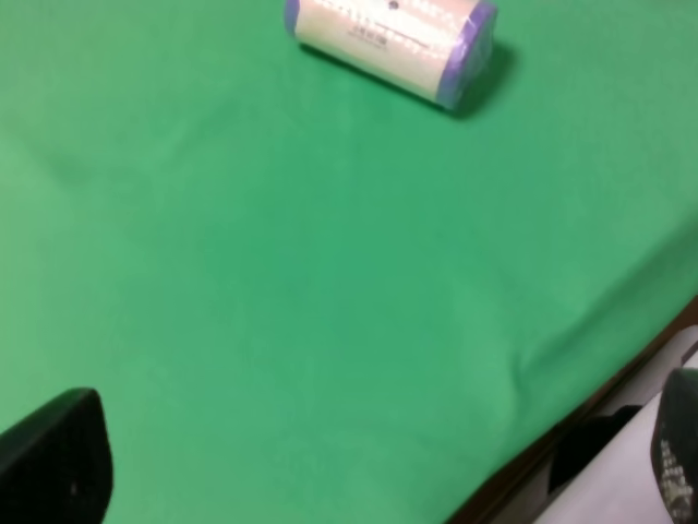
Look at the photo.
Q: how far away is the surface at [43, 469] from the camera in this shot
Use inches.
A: Around 3.5 inches
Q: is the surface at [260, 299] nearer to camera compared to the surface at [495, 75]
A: Yes
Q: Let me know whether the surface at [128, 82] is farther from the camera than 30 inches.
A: No
